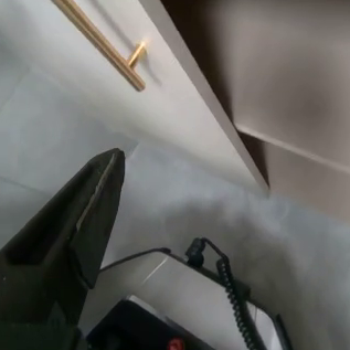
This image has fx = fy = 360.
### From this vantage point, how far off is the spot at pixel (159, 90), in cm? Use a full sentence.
The distance from the camera to the spot at pixel (159, 90) is 43.0 centimetres.

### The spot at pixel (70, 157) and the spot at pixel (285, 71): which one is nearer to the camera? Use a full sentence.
Depth-wise, of the spot at pixel (70, 157) and the spot at pixel (285, 71), the nearer is the spot at pixel (285, 71).

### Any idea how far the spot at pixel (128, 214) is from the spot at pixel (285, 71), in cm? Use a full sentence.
The distance from the spot at pixel (128, 214) to the spot at pixel (285, 71) is 62.9 centimetres.

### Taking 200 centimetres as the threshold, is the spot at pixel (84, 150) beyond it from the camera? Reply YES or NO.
NO

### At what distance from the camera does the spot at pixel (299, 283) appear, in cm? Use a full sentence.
The range from the camera to the spot at pixel (299, 283) is 75.2 centimetres.

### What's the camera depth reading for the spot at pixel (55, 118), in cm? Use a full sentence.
In camera coordinates, the spot at pixel (55, 118) has a depth of 80.8 centimetres.

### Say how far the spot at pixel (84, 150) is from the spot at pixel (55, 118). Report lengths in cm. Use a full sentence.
The segment joining the spot at pixel (84, 150) and the spot at pixel (55, 118) has a length of 12.4 centimetres.

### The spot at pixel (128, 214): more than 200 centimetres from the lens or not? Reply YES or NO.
NO

